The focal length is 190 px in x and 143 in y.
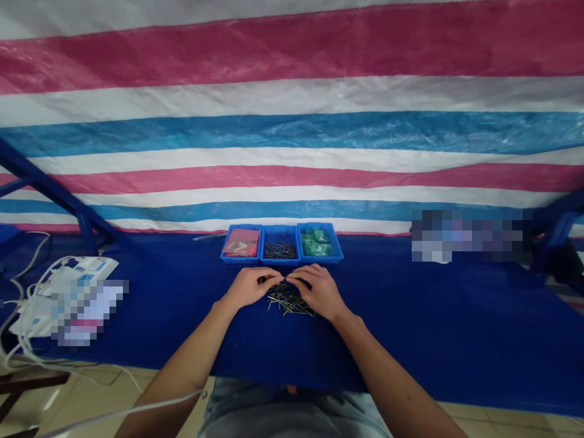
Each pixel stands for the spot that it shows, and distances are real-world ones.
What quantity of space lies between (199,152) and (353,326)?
1.747ft

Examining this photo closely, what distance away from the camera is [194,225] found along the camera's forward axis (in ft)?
1.745

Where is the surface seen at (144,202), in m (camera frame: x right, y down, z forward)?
(-0.385, -0.057, 0.436)

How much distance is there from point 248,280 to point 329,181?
1.126ft

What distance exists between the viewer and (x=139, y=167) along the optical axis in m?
0.379

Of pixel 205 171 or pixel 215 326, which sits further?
pixel 205 171

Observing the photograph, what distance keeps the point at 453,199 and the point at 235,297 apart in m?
0.579

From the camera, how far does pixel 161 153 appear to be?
0.375m

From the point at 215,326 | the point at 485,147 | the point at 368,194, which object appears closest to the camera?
the point at 215,326

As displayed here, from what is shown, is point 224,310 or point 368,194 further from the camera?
point 368,194

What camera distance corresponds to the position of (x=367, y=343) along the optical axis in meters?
0.340

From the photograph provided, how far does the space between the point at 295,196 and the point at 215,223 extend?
256 mm

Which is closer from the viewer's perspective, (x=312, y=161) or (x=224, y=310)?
(x=224, y=310)

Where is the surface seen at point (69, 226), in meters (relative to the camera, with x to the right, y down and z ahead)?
(-0.799, 0.037, 0.548)

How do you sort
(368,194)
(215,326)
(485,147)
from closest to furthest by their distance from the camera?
(215,326)
(485,147)
(368,194)

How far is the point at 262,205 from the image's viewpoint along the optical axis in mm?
529

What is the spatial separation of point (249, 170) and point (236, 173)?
0.034m

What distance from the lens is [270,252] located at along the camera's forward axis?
50.9cm

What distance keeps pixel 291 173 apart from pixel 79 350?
68.3 cm

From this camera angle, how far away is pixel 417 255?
0.488 meters

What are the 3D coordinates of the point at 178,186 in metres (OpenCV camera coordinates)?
(-0.287, -0.109, 0.437)

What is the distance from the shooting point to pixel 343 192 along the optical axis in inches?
20.23

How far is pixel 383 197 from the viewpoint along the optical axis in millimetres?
528
